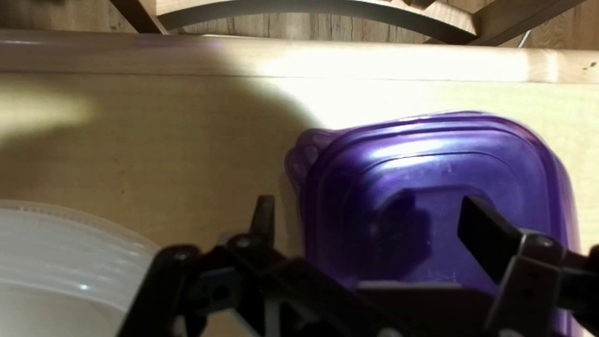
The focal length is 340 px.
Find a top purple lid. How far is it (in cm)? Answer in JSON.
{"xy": [444, 220], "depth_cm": 21.5}
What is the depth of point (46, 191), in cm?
21.0
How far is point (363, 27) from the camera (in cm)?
95.1
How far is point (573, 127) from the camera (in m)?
0.259
